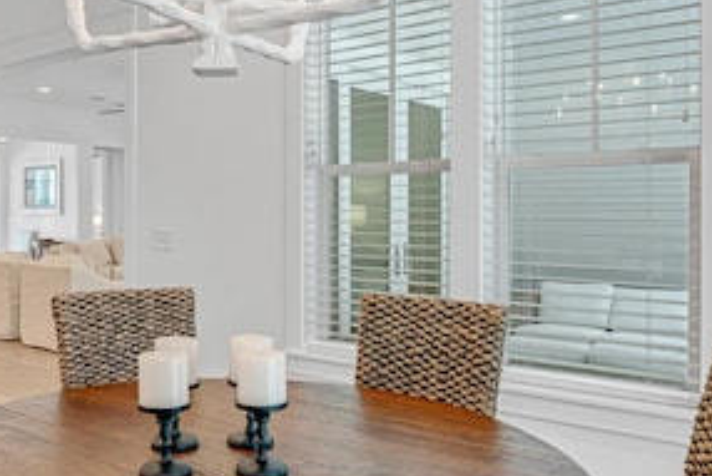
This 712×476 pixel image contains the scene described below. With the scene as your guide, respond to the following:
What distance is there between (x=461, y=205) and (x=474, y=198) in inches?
2.3

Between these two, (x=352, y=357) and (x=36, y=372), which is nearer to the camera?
(x=352, y=357)

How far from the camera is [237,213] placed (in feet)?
12.2

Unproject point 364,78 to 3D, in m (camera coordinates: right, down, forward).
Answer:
(0.02, -0.70, 3.46)

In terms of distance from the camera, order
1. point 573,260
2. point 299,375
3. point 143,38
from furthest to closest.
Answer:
point 299,375 → point 573,260 → point 143,38

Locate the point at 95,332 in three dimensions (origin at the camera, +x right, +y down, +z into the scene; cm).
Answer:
(-80, 29, 230)

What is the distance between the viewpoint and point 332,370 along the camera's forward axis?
344 cm

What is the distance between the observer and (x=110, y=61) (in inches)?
308

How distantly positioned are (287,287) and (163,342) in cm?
184

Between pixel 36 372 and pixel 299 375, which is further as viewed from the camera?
pixel 36 372

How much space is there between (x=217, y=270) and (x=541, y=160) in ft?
5.34

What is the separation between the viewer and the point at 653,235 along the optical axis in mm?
2794

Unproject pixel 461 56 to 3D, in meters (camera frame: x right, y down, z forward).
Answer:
(0.38, -0.70, 3.09)

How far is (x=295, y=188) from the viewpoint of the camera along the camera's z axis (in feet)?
11.6

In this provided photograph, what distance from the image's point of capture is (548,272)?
3.00 meters

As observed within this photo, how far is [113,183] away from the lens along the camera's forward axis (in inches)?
510

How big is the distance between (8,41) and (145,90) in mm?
1491

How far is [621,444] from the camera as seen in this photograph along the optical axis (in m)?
2.78

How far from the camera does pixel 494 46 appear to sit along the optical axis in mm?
3063

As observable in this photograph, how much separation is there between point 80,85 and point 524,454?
8927 millimetres

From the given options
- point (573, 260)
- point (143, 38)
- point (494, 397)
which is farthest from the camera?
point (573, 260)

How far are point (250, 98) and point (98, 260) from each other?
19.2ft
